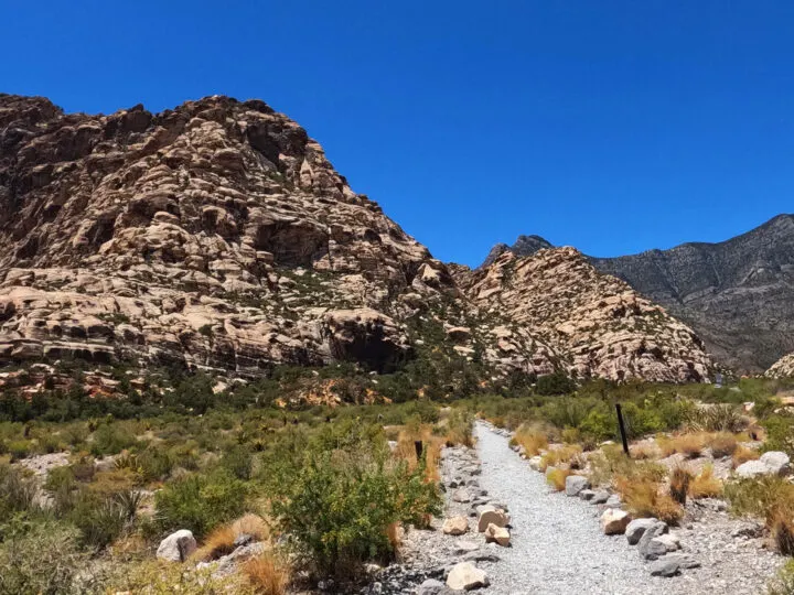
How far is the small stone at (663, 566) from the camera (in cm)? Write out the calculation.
Endpoints: (649, 568), (681, 567)
Real span: about 35.3 cm
Apparent span = sqrt((681 - 649)^2 + (568 - 567)^2) = 32 px
Focal length: about 510 px
Distance = focal length * real span / apparent span = 510 * 35.3 / 32 = 562.6 cm
